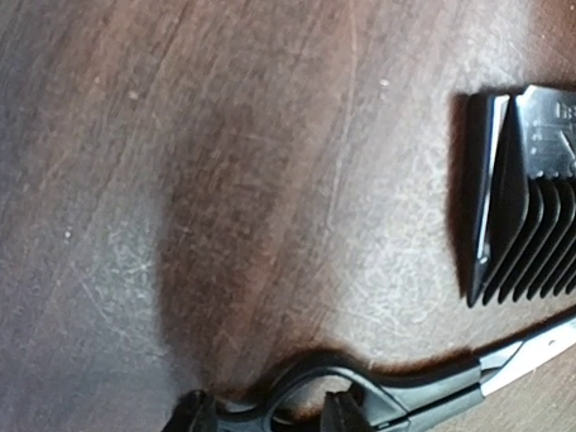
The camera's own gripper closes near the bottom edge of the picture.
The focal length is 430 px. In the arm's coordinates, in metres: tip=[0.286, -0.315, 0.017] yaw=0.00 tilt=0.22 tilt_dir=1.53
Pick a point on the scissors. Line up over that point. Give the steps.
Scissors: pixel (403, 406)
Where the gripper would land: (270, 392)
Error right in the picture ≈ 0.036 m
Error up in the picture ≈ -0.007 m
Picture right, in the arm's axes = (cos(yaw), sin(yaw)) = (cos(0.00), sin(0.00)) = (1.000, 0.000)
Picture up, in the arm's axes = (-sin(yaw), cos(yaw)) = (0.000, 1.000)
Move = error right × picture right + error up × picture up = 0.036 × (1.000, 0.000) + (-0.007) × (0.000, 1.000) = (0.036, -0.007) m
Target = tip + move = (0.286, -0.315) + (0.036, -0.007) = (0.322, -0.322) m
Distance to move = √(0.036² + (-0.007)²) = 0.037 m
Lined up already (within 0.02 m)? 0.037 ≥ 0.02, so no
